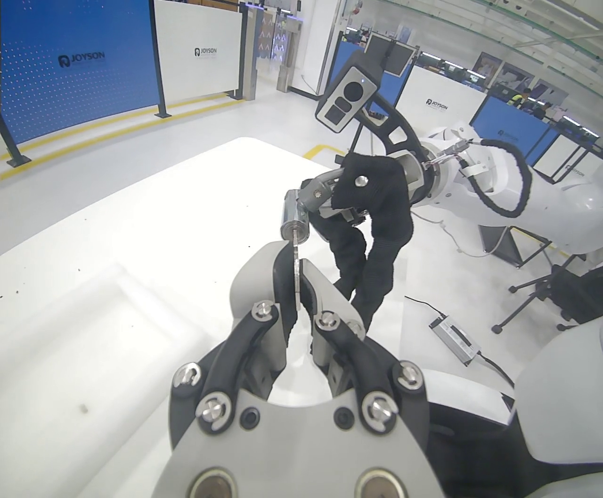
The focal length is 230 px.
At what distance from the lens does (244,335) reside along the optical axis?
0.08 meters

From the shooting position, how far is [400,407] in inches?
2.50

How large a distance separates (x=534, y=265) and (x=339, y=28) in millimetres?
3967

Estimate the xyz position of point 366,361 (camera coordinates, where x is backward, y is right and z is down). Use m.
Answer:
(-0.072, 0.023, 0.033)

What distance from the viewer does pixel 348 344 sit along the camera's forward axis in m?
0.08

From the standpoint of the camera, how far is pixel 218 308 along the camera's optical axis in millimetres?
315

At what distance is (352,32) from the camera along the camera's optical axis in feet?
10.50

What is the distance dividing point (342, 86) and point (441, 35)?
472.5 cm

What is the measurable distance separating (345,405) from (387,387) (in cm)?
1.4

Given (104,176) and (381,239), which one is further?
(104,176)

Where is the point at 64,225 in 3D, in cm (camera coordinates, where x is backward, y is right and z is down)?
(-34.7, -38.1, -5.3)

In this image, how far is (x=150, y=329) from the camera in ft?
0.86

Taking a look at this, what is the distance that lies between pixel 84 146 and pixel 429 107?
428.0 cm

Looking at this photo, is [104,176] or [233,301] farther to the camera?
[104,176]

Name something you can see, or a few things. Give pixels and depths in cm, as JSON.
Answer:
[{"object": "flat metal key", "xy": [296, 280], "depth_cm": 12.4}, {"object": "black fabric sleeve", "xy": [378, 245], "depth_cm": 16.2}]

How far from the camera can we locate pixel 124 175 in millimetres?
1660

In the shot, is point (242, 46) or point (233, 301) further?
point (242, 46)

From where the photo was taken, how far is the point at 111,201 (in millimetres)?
410
